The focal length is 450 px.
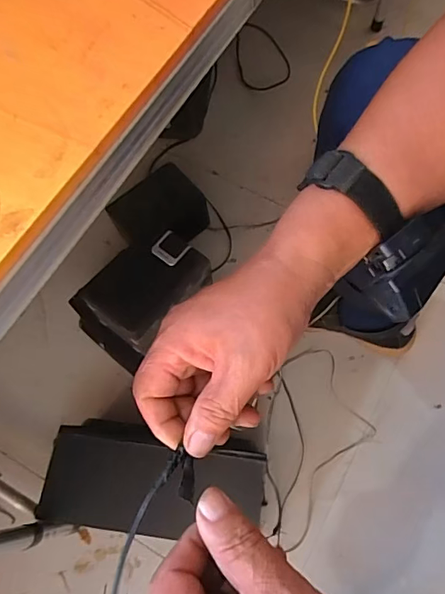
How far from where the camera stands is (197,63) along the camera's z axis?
0.32 meters

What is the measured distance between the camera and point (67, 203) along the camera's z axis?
26.2cm

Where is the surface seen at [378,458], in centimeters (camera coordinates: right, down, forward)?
(24.5, 25.2, 69.3)

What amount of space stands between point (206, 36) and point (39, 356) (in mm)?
591

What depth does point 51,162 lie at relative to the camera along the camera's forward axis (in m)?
0.26

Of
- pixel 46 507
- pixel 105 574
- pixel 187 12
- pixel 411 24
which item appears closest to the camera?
pixel 187 12

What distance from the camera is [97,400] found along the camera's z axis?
0.78 metres

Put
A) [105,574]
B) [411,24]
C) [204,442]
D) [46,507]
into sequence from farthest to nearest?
[411,24] > [105,574] > [46,507] > [204,442]

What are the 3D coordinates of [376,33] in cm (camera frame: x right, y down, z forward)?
(34.0, -58.1, 98.1)

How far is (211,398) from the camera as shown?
10.14 inches

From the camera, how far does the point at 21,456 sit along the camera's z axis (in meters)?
0.72

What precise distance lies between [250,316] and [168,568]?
0.13m

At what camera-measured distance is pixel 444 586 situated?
2.053 ft

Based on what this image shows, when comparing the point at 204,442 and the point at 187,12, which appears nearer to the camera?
the point at 204,442

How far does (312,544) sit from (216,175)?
66.6 centimetres

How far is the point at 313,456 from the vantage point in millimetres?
685

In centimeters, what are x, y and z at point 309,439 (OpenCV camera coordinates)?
(13.7, 22.1, 69.2)

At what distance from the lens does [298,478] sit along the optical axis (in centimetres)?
67.7

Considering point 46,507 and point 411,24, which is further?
point 411,24

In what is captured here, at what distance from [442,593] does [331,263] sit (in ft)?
2.02

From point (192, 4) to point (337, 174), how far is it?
155 mm

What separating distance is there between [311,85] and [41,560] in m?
0.92

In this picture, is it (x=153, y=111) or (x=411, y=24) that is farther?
(x=411, y=24)
